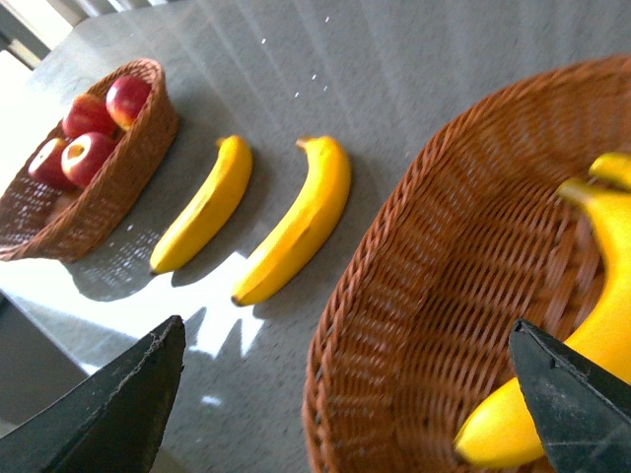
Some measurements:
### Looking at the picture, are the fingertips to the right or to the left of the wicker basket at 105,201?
Right.

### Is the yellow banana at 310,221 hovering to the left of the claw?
Yes.

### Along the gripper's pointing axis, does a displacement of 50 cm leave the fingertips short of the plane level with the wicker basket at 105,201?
No.

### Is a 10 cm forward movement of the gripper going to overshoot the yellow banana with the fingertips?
No.

